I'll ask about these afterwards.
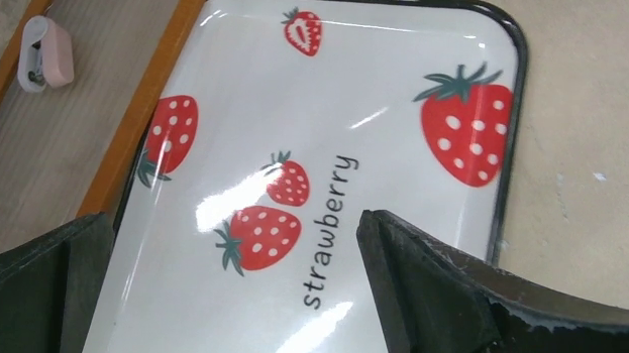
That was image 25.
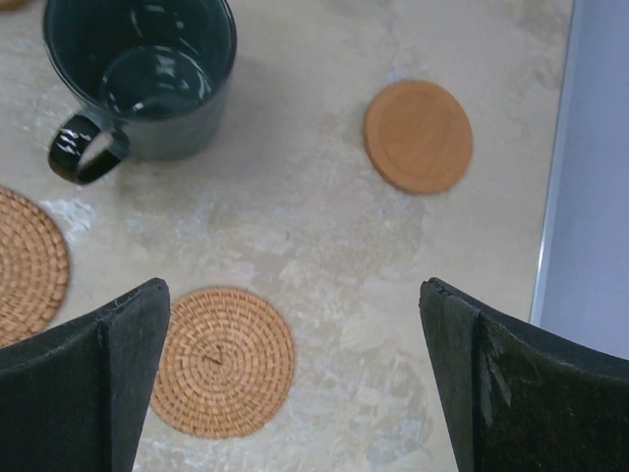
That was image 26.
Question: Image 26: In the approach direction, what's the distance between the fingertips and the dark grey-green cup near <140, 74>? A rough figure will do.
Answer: 181 mm.

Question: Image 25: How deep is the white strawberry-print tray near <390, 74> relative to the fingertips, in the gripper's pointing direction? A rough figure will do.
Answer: 172 mm.

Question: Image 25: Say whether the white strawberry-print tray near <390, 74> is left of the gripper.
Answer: No.

